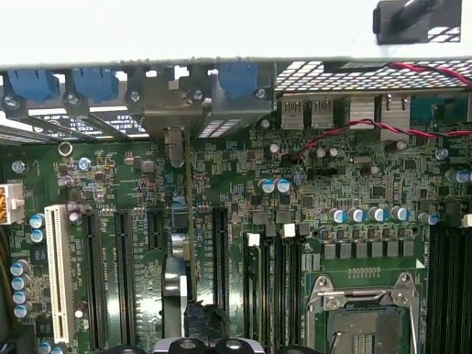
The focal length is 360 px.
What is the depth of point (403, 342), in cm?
24.1
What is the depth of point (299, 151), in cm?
22.3
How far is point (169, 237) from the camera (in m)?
0.231
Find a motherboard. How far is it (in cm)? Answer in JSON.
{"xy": [299, 245], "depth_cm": 23.4}
